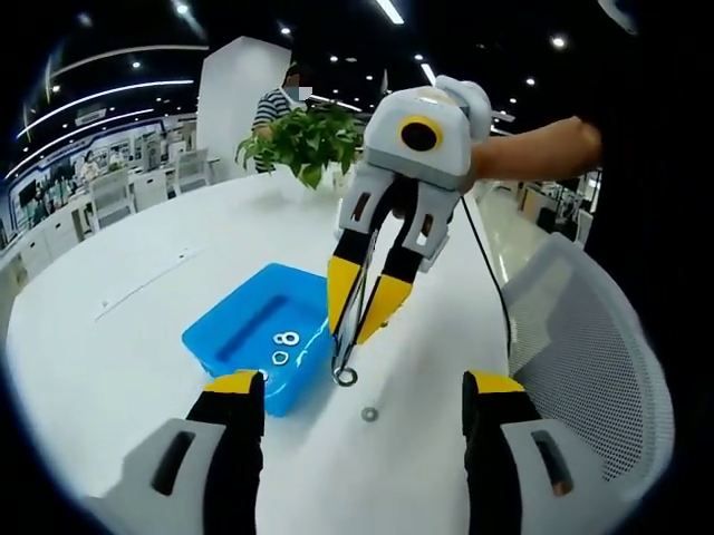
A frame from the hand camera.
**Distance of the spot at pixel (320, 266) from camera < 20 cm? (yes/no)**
No.

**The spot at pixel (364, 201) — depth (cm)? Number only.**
16.7

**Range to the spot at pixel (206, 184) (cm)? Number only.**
218.6

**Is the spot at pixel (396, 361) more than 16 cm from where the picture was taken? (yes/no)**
Yes.

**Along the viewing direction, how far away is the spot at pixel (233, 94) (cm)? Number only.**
212.3

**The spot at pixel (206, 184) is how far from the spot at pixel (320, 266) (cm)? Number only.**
266.2

